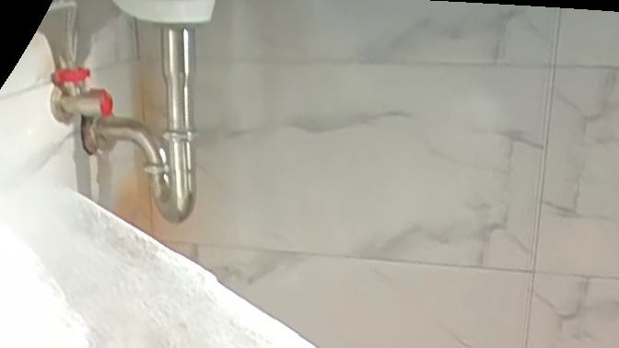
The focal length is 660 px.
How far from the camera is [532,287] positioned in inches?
37.96

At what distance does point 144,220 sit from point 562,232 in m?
0.634

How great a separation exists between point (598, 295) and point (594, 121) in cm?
26.3

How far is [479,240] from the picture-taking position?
0.959 metres

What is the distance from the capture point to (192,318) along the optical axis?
36.4 centimetres

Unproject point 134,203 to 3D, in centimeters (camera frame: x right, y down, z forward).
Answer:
(-27.3, 4.5, 103.0)

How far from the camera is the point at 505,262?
0.962m

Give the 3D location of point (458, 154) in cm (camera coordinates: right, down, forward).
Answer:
(21.7, -2.9, 96.1)

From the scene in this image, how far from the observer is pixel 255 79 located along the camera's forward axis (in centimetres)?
130.2

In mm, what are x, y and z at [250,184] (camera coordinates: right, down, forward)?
(-117, 21, 1291)

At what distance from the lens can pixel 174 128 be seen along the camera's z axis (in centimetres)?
77.3

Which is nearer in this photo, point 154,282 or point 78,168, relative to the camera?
point 154,282

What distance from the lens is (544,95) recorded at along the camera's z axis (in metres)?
1.031

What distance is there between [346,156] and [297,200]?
0.196 m

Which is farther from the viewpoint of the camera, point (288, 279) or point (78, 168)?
point (288, 279)

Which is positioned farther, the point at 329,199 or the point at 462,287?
the point at 329,199

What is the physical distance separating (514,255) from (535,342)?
142 mm

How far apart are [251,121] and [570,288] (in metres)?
0.703

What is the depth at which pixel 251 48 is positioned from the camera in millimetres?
1267

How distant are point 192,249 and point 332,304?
0.241m

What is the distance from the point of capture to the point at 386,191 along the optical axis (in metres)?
1.085

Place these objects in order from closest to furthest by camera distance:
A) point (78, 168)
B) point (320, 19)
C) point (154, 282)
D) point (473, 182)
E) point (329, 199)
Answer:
point (154, 282) → point (78, 168) → point (473, 182) → point (320, 19) → point (329, 199)

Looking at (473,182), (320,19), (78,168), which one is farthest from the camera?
(320,19)
